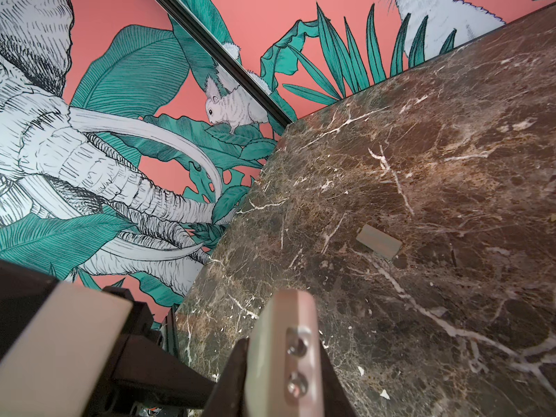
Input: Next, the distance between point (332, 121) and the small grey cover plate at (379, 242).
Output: 14.9 inches
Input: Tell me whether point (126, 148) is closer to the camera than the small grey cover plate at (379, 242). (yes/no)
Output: no
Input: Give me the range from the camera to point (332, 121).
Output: 22.8 inches
